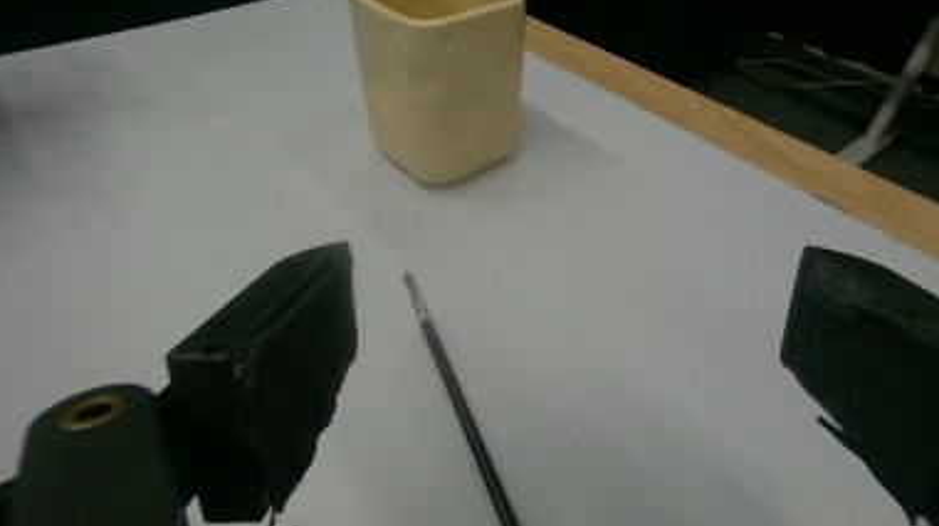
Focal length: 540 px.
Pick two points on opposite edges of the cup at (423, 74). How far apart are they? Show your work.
True span ≈ 9.7 cm
Edge pixels: (362, 74), (522, 74)
Apparent span = 522 - 362 = 160 px
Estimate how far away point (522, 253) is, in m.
0.315
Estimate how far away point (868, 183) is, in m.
0.413
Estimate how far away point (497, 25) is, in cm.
29.7
